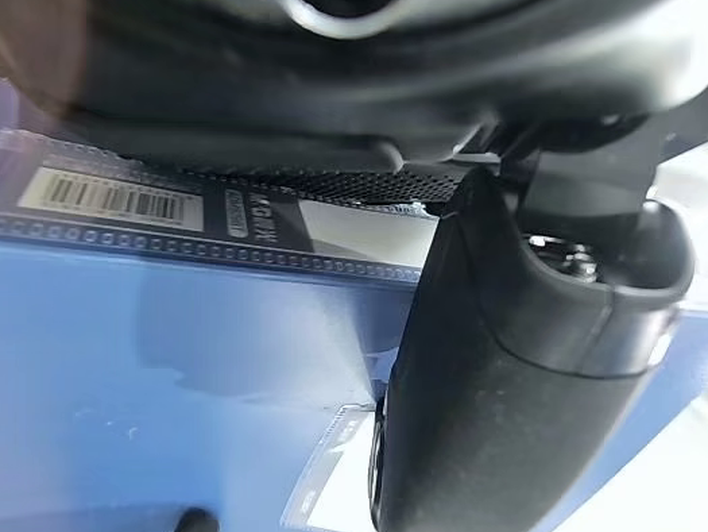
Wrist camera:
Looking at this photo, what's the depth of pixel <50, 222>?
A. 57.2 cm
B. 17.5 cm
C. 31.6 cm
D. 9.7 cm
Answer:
D
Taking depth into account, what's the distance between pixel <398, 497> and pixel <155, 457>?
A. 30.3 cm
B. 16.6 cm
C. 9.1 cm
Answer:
C
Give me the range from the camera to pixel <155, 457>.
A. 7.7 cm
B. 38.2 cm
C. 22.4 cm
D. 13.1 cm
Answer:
D
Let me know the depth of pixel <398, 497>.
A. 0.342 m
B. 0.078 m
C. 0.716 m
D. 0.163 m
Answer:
B
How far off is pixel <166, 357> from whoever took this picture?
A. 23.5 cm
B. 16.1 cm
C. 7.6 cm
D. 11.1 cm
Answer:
D
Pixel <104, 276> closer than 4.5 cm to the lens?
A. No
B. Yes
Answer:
A
